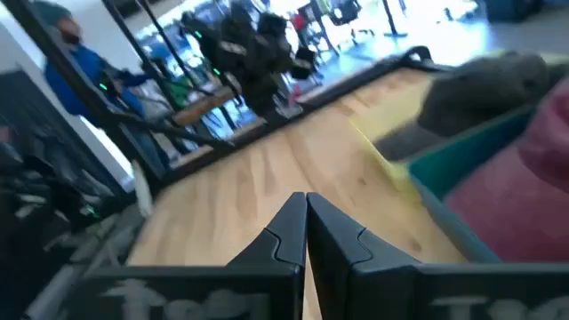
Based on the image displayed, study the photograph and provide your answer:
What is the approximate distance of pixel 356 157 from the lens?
0.496m

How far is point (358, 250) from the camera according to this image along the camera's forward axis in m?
0.064

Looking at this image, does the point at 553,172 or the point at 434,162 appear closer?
the point at 553,172

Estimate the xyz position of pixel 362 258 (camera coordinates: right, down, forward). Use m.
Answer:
(0.016, 0.020, 0.060)

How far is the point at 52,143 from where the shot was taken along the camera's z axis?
233.0 cm

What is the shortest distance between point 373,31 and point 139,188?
3.218 m

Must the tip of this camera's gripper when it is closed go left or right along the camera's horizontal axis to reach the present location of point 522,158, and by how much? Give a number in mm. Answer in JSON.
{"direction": "right", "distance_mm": 179}

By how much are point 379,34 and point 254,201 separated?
3299 mm

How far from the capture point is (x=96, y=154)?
263.7cm

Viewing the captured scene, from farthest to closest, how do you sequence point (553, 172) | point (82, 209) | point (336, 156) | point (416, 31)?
point (416, 31), point (82, 209), point (336, 156), point (553, 172)

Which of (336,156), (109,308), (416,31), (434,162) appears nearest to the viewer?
(109,308)

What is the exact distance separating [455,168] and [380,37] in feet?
11.051

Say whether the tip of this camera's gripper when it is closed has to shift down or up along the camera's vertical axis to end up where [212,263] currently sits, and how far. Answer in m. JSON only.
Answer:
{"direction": "down", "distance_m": 0.135}

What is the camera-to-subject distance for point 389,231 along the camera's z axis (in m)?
0.335

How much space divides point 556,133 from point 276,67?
1.370ft

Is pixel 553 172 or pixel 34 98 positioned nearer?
pixel 553 172

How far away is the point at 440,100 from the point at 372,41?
10.283ft

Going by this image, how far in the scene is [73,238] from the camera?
793 mm

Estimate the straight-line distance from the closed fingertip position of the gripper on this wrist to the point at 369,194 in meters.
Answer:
0.318

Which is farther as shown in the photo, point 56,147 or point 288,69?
point 56,147

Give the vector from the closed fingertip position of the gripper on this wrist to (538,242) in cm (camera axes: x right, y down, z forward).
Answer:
(18.3, 4.4, 10.9)

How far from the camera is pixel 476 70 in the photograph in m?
0.367

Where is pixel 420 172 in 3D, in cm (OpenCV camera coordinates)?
(15.2, 1.3, 31.8)

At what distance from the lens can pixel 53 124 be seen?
238.2 centimetres

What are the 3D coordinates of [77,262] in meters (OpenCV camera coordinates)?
(-0.463, 0.230, 0.645)

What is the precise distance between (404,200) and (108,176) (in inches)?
115.41

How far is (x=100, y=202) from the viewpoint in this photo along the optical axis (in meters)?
0.869
